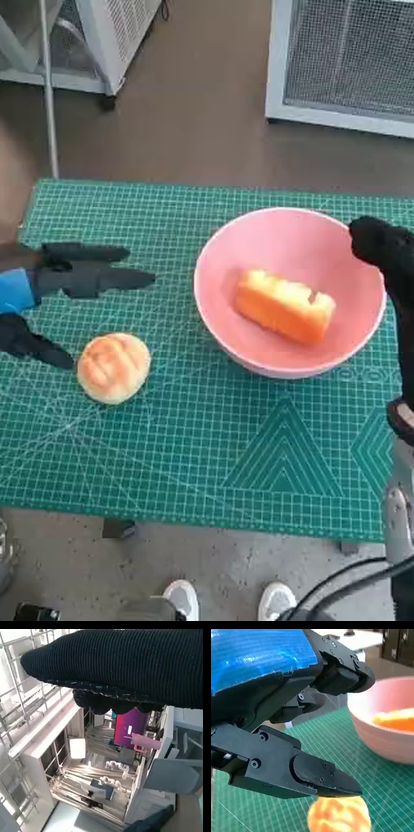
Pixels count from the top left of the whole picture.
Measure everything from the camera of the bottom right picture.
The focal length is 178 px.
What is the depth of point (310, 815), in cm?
21.6
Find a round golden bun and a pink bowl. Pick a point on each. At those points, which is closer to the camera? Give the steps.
Round golden bun: at (340, 821), depth ~ 19.2 cm
Pink bowl: at (391, 743), depth ~ 23.6 cm
Comparison: 19.2 < 23.6
Closer: round golden bun
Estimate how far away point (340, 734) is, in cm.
39.6
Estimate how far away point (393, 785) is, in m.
0.264
